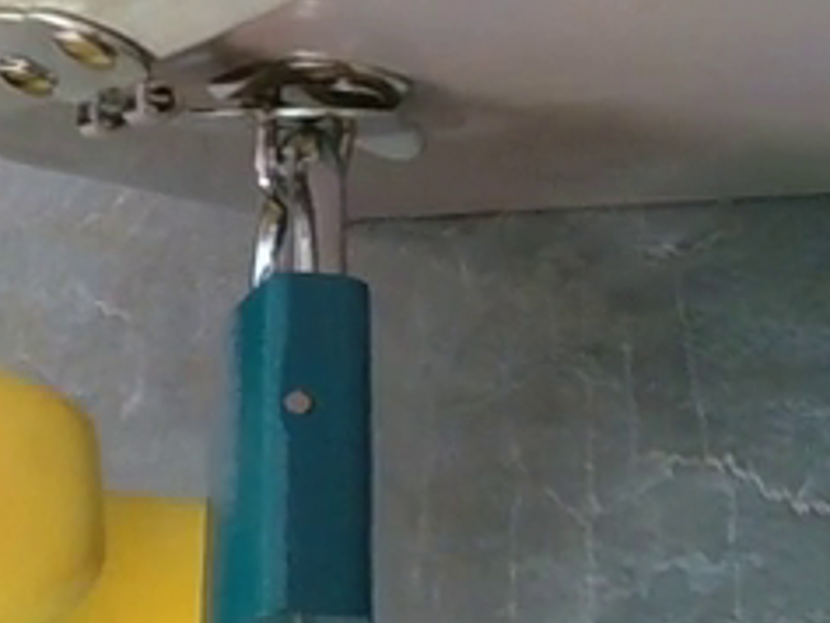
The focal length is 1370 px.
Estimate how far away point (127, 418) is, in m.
0.29
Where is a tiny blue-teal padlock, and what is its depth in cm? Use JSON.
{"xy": [292, 491], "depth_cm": 9.1}
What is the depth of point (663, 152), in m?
0.12
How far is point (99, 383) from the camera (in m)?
0.31
